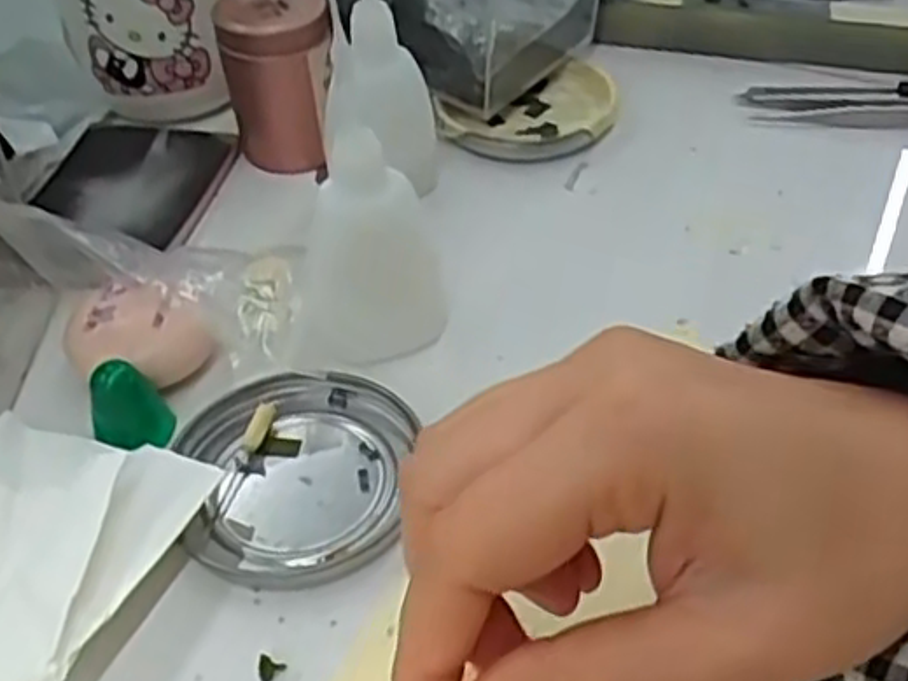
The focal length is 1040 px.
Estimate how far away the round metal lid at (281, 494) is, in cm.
32.2
